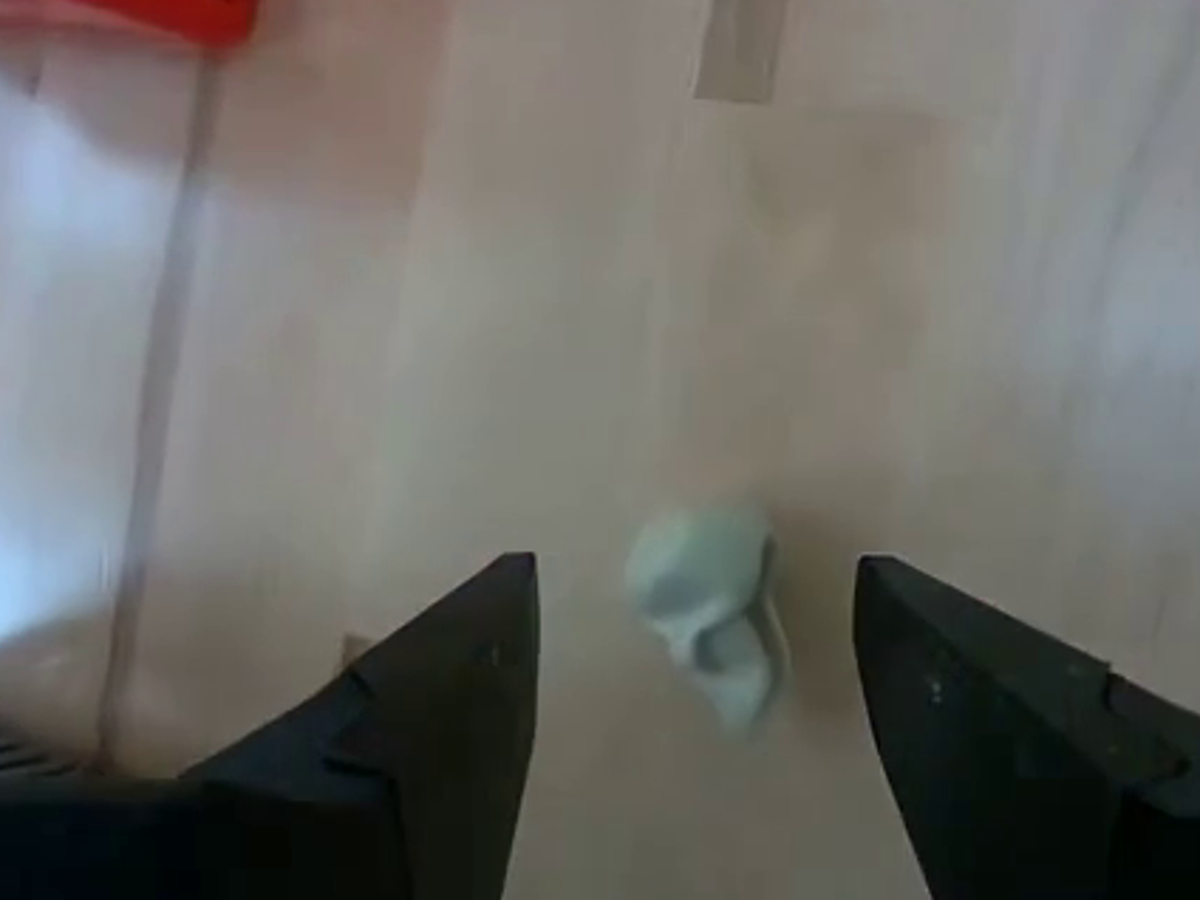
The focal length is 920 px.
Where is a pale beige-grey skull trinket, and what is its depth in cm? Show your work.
Position in the image: (706, 618)
Edge pixels: (691, 509), (719, 717)
Size in pixels = √((719 − 691)² + (717 − 509)²) = 210 px
Actual size ≈ 3.2 cm
Depth = focal length × actual size ÷ size in pixels = 920 × 3.2 ÷ 210 = 14.0 cm
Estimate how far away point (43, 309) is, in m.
0.178
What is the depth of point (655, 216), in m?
0.142
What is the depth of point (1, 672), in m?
0.182
